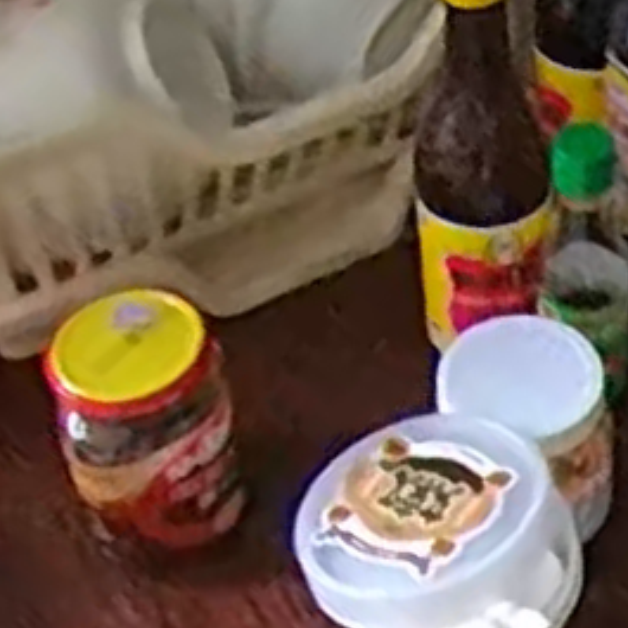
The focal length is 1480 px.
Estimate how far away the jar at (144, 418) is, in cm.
66.9
